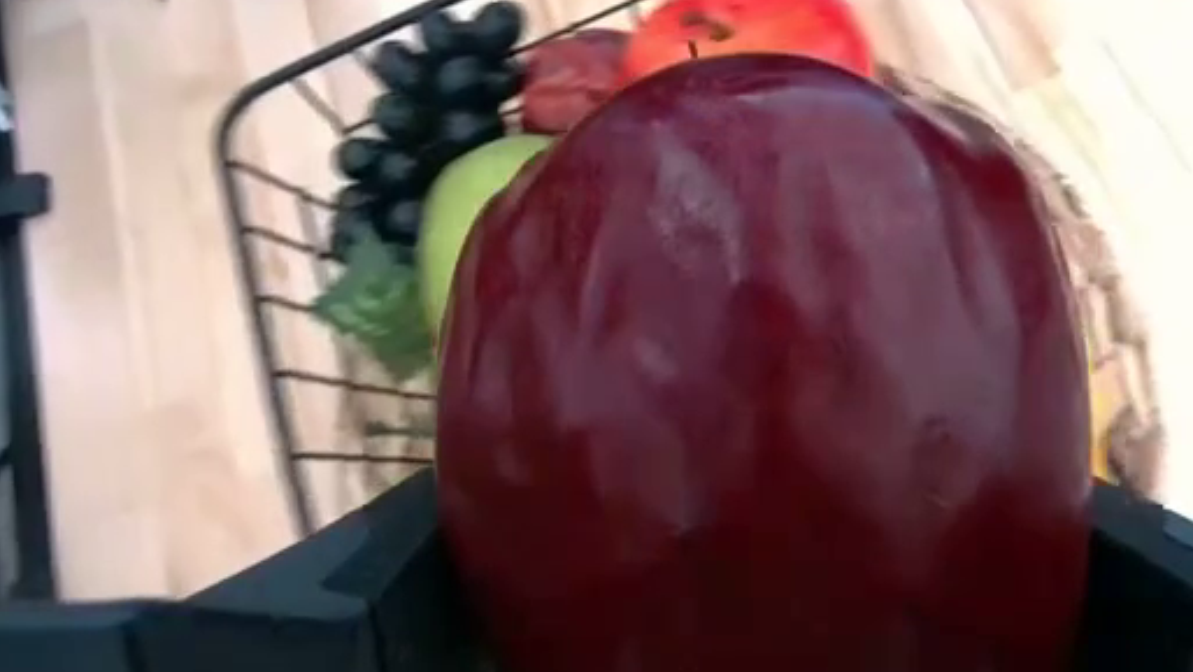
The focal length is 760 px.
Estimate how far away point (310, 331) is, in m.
0.389
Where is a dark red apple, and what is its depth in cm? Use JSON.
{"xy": [763, 433], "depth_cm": 5.9}
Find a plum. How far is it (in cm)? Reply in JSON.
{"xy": [577, 61], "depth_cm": 26.0}
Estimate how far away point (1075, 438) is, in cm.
6.4
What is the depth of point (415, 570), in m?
0.065
